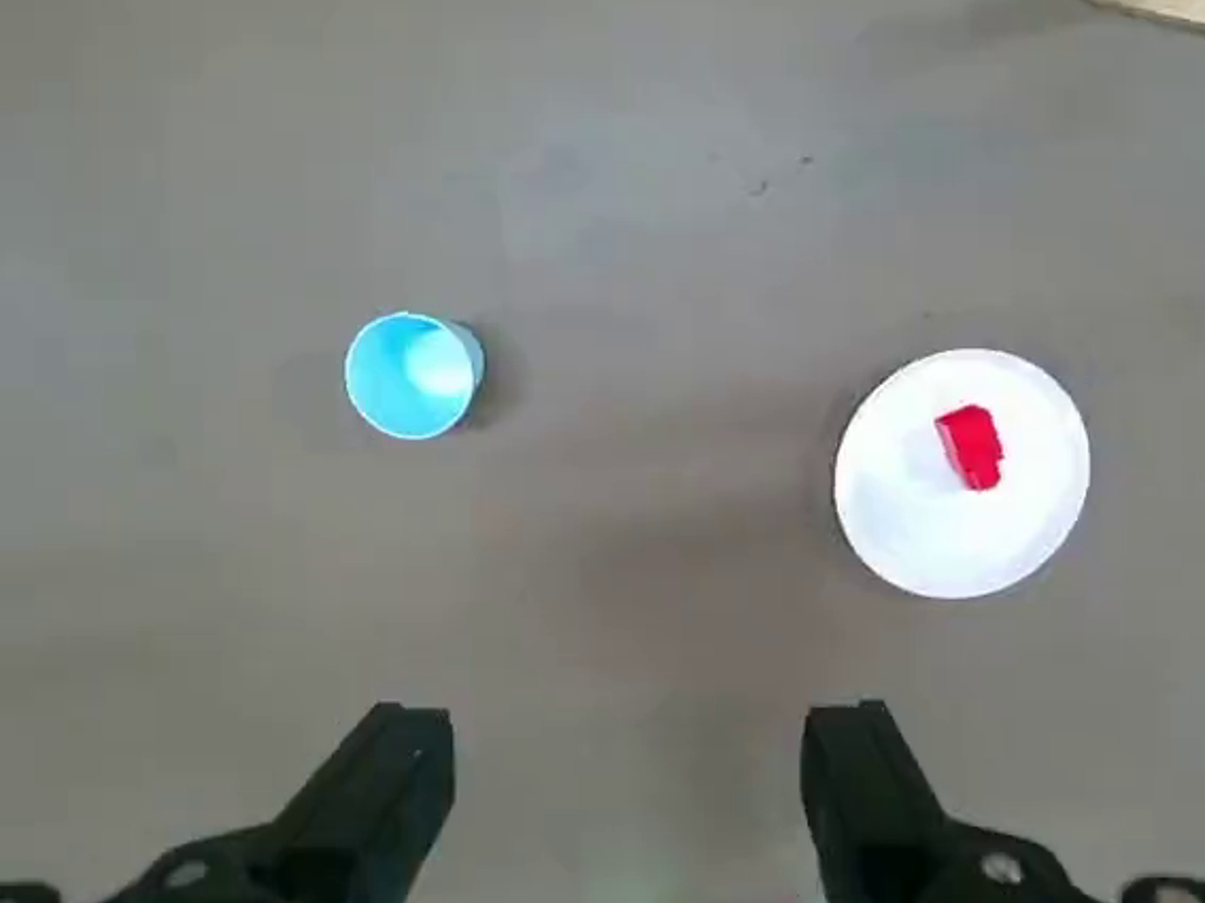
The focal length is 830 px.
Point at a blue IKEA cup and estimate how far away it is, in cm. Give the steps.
Pixel: (413, 366)
Edges: (391, 436), (431, 317)
Span in the image = sqrt((431 - 391)^2 + (436 - 317)^2) = 126 px
Real span: about 8.3 cm
Depth = focal length * real span / span in the image = 830 * 8.3 / 126 = 54.7 cm
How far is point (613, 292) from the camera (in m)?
0.569
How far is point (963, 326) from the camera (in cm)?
58.1
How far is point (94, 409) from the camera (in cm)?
57.9
